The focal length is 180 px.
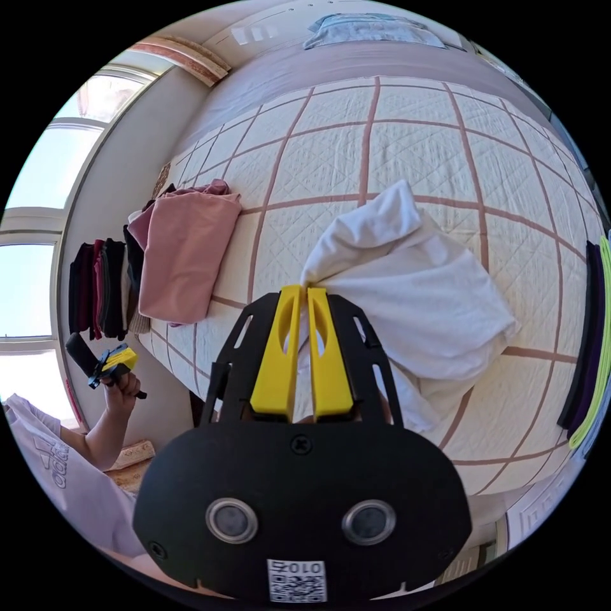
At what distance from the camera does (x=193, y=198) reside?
247 millimetres

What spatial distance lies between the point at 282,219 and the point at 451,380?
0.332 metres

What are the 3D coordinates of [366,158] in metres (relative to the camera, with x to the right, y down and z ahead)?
(0.093, -0.234, 0.204)

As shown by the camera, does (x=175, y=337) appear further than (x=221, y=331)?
Yes

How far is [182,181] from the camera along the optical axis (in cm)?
45.4

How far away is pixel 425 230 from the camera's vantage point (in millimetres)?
160

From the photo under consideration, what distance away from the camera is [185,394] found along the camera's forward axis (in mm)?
1171

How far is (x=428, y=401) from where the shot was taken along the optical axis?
0.177 m

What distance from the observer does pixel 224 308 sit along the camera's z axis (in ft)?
1.056

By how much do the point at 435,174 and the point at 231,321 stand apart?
409mm

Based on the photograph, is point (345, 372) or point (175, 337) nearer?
point (345, 372)

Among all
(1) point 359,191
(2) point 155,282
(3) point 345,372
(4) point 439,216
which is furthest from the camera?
(2) point 155,282

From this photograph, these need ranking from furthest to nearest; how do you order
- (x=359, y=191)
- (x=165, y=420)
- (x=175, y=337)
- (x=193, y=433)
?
(x=165, y=420)
(x=175, y=337)
(x=359, y=191)
(x=193, y=433)

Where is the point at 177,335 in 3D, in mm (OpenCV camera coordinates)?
(-349, 63, 410)

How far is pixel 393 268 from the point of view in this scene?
0.571 feet

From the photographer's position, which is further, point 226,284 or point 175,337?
point 175,337

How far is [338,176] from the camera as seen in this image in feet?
0.738

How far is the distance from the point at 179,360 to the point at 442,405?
57.9 centimetres

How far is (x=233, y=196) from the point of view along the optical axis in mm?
277

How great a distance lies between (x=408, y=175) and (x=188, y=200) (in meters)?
0.358

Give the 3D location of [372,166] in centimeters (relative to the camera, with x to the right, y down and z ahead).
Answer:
(9.9, -21.5, 20.1)

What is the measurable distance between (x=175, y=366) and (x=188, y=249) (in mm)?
374

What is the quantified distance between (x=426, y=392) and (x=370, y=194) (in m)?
0.270
